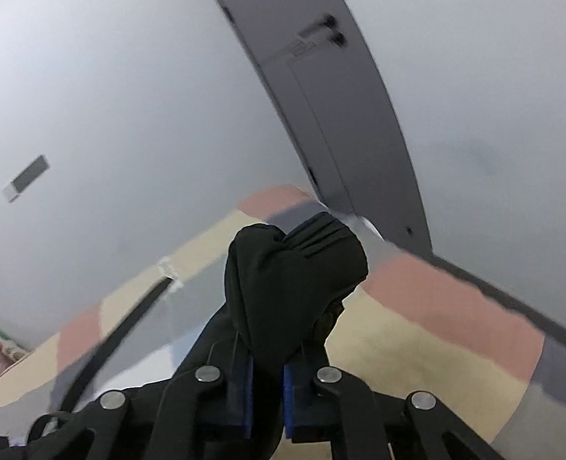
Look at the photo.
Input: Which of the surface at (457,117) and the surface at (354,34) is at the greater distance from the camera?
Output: Between the surface at (457,117) and the surface at (354,34), the more distant from the lens is the surface at (354,34).
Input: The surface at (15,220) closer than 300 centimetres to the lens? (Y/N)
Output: Y.
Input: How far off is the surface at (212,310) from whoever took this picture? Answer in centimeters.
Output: The range from the camera to the surface at (212,310) is 50.7 centimetres.
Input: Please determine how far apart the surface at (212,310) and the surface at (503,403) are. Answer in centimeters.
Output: The real-world distance between the surface at (212,310) and the surface at (503,403) is approximately 45.3 centimetres.
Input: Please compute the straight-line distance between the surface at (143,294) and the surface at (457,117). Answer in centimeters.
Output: Taking depth into account, the surface at (143,294) and the surface at (457,117) are 90.4 centimetres apart.
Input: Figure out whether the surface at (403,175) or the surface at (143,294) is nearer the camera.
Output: For the surface at (143,294) versus the surface at (403,175), closer to the camera is the surface at (143,294).
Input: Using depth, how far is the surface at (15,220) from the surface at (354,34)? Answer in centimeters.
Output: The distance of the surface at (15,220) from the surface at (354,34) is about 188.5 centimetres.
